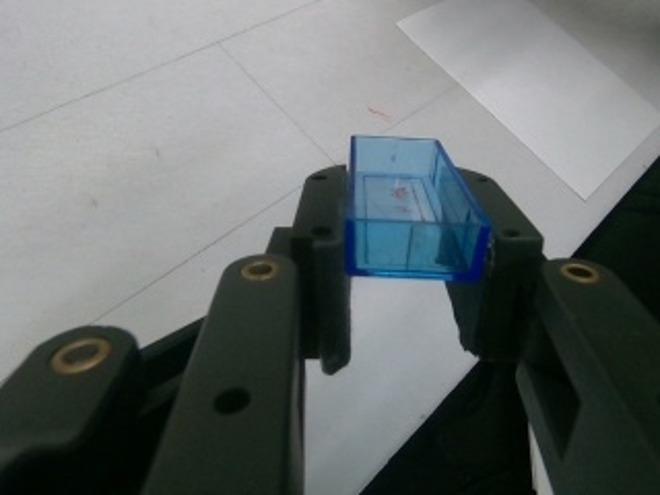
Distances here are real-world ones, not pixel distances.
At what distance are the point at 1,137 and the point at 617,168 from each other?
302mm

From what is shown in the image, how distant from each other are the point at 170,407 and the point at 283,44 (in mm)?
218

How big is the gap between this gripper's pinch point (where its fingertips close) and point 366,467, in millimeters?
98

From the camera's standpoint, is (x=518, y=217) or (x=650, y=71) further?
(x=650, y=71)

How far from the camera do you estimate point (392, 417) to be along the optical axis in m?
0.167

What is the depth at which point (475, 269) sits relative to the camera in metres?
0.092

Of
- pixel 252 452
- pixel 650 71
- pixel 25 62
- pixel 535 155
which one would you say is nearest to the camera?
pixel 252 452

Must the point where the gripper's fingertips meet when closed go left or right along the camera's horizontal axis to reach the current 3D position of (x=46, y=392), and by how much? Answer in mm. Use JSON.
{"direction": "left", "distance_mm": 48}

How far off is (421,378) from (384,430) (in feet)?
0.081

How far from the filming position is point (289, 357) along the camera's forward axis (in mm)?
61

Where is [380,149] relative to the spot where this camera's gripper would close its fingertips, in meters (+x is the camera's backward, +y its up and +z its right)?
(-0.033, 0.026, 0.003)

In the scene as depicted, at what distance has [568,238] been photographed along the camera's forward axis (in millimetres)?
216

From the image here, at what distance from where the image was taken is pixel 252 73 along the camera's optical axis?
0.751 ft

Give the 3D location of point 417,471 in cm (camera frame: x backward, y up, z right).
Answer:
(-16.2, -8.3, 3.3)

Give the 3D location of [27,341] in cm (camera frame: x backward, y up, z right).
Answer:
(-16.0, -3.2, -10.3)

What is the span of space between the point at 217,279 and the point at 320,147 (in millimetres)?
80

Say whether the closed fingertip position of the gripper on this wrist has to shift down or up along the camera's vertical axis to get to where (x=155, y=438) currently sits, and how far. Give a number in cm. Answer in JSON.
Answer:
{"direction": "down", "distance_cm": 3.2}

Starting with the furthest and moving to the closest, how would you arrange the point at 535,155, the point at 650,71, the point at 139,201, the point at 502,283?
the point at 650,71 → the point at 535,155 → the point at 139,201 → the point at 502,283

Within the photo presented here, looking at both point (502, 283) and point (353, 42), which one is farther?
point (353, 42)

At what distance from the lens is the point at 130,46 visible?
8.82 inches

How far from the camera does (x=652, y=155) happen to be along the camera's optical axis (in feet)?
0.825

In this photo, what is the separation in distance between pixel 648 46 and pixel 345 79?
9.12 inches

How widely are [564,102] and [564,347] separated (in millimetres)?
240

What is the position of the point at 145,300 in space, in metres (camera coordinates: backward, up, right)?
(-0.172, -0.020, -0.068)

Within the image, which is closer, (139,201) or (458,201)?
(458,201)

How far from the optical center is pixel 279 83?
229mm

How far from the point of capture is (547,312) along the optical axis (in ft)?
0.249
